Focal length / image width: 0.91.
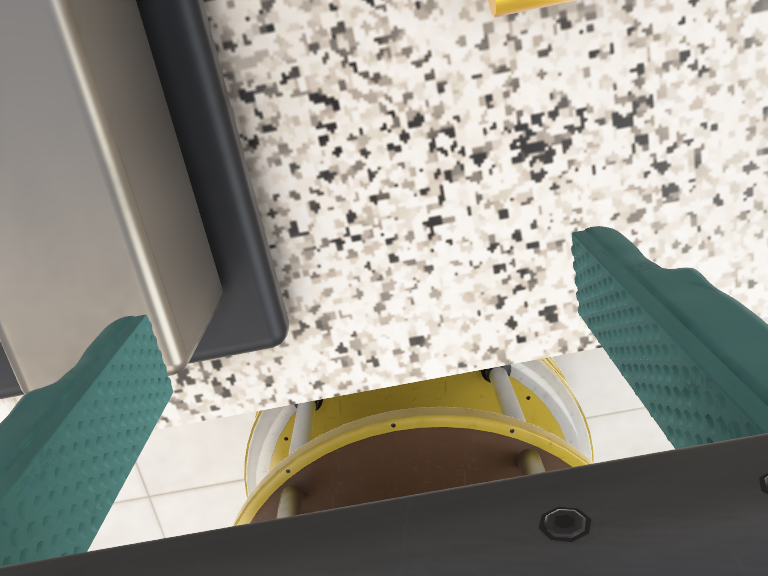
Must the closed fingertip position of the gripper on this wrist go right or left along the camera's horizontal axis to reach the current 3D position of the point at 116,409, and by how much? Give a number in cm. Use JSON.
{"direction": "left", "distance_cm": 5.4}

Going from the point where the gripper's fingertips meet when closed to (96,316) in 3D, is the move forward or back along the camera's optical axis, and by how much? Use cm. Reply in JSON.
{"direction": "forward", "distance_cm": 4.7}

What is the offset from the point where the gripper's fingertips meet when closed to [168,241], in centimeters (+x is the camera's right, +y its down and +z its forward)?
(-7.1, -2.3, 6.1)

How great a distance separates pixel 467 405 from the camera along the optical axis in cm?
112.4

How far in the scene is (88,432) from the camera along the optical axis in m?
0.14

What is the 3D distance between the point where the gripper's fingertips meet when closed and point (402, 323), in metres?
0.16

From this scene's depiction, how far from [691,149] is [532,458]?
23.71 inches

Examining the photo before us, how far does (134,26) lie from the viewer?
0.25 meters

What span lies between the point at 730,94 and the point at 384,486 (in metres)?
0.69

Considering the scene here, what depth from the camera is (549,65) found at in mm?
300

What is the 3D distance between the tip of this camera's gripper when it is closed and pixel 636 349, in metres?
0.07

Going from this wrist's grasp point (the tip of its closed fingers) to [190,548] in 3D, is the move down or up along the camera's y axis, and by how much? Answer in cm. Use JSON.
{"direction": "down", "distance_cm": 2.0}

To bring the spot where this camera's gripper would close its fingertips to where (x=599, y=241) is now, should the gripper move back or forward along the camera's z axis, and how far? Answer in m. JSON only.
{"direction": "back", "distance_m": 0.020}

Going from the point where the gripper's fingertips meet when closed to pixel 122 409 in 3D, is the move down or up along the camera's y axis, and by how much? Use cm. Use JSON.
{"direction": "down", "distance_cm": 2.0}

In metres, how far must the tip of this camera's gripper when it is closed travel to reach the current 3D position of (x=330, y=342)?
0.16

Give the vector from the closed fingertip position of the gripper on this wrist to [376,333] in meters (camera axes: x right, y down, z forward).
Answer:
(0.001, 0.015, 0.157)

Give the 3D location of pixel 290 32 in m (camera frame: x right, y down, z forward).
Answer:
(-0.039, -0.106, 0.293)

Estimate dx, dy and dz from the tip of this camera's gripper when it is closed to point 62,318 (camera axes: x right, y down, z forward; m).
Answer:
(-0.101, 0.003, 0.047)

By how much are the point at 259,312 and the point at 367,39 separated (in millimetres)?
126

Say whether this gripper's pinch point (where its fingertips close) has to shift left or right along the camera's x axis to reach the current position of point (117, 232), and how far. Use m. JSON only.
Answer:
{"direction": "left", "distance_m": 0.079}
